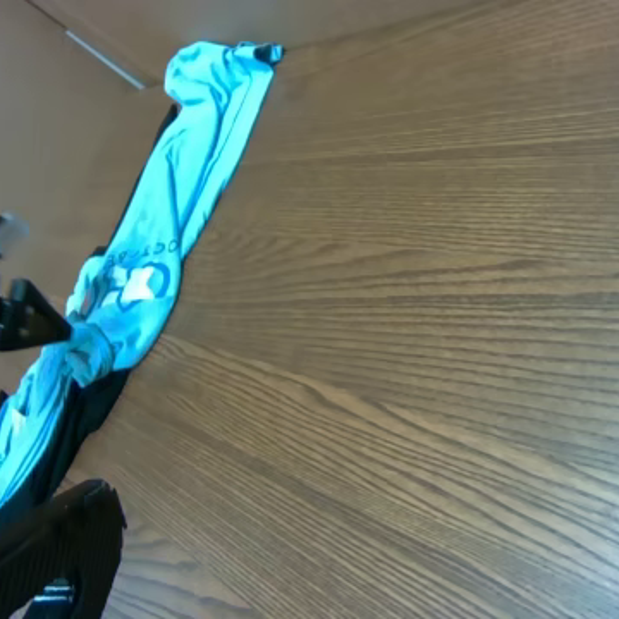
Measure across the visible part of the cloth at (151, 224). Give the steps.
Actual span ≈ 56.3 cm
Edges: (23, 484), (240, 44)
Apparent span = sqrt((240 - 23)^2 + (484 - 44)^2) = 491 px
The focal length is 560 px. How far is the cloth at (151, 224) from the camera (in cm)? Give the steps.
Depth = focal length * actual span / apparent span = 560 * 56.3 / 491 = 64.2 cm
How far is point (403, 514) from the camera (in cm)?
34.9
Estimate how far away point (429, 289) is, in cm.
41.1
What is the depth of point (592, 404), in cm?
31.1
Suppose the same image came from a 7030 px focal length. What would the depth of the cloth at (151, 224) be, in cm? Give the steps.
Depth = focal length * actual span / apparent span = 7030 * 56.3 / 491 = 806.1 cm
